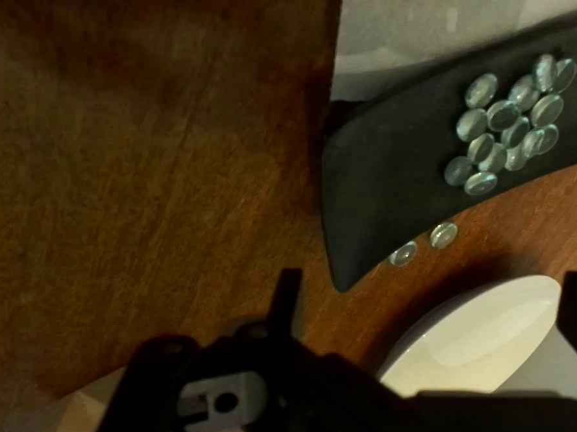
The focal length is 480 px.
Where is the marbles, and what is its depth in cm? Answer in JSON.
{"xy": [503, 115], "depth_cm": 25.1}
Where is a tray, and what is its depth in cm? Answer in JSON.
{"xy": [398, 171], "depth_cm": 24.1}
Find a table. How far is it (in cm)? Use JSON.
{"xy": [115, 168], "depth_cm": 18.4}
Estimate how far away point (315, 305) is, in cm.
30.3
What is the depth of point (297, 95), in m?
0.202
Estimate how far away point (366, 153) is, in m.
0.220
